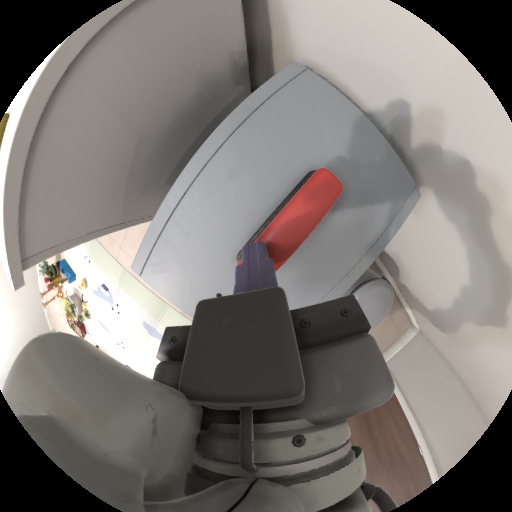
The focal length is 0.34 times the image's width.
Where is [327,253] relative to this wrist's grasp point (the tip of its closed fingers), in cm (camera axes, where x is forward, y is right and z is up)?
(5.6, 9.3, 0.3)

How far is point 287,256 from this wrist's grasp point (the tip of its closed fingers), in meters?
0.029

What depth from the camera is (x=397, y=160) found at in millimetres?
166

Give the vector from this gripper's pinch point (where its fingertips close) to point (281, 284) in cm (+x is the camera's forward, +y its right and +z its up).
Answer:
(7.1, 3.4, -3.9)

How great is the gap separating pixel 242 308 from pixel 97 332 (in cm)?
218.5

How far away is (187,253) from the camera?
0.218 m

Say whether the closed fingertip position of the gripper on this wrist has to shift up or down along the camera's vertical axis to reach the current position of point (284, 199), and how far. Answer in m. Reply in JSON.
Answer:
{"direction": "up", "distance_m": 0.064}

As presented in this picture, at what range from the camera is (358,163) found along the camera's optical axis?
0.571 feet

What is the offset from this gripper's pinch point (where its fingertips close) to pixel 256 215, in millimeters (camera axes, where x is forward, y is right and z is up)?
(43, 0, 47)

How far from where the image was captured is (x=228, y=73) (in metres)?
0.173

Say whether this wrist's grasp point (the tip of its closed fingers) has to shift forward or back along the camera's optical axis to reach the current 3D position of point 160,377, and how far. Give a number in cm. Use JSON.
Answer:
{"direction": "back", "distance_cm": 10.6}

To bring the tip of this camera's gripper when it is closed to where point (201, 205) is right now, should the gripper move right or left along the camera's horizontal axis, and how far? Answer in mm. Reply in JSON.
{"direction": "left", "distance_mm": 66}

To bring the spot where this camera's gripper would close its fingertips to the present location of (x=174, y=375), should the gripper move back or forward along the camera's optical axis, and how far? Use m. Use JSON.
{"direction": "back", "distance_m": 0.105}

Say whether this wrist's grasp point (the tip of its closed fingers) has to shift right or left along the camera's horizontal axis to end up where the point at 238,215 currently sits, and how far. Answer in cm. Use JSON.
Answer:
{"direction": "left", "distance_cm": 2.1}

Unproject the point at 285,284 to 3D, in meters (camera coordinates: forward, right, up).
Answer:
(0.229, 0.040, -0.038)

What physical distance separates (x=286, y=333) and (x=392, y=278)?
1097 mm

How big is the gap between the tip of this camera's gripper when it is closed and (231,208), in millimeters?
75

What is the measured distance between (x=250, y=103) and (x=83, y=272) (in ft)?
5.498

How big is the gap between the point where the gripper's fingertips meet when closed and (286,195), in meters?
0.085

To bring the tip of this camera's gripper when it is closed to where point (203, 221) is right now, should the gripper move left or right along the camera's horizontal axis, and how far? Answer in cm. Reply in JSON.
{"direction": "left", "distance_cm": 6.5}
